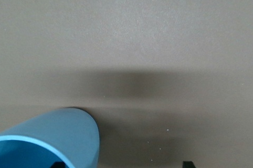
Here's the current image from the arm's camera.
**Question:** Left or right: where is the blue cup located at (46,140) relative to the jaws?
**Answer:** Left

